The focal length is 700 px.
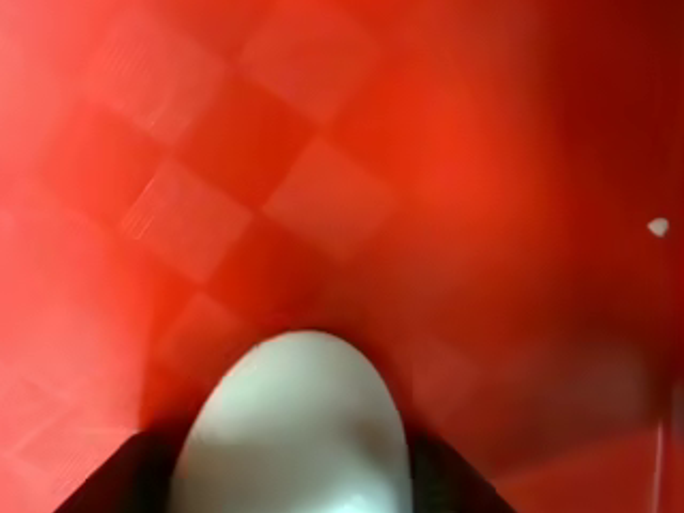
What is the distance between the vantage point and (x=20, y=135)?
75mm

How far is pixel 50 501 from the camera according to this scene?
0.096m

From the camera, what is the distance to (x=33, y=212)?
0.079m

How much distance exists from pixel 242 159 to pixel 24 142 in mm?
25

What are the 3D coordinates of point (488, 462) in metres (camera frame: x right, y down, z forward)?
(0.019, 0.028, 0.097)

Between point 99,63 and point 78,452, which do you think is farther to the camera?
point 78,452

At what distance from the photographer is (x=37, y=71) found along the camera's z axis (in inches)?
2.85

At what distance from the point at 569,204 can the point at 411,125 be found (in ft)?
0.069

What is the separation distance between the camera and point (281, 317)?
0.087 meters

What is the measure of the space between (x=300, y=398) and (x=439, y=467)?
0.71 inches

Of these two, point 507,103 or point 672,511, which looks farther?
point 672,511

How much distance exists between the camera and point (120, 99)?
0.074 meters

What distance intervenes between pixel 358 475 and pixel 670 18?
0.062 metres

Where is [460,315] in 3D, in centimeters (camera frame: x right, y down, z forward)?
(1.4, 0.7, 8.8)

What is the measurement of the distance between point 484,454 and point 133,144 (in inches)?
2.41

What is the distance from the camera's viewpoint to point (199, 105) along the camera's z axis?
76 mm

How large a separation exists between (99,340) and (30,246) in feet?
0.048

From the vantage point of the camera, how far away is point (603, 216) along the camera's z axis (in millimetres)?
84

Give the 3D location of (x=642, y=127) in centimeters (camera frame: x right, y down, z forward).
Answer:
(3.3, -1.5, 8.0)

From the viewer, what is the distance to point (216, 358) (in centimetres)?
8.9
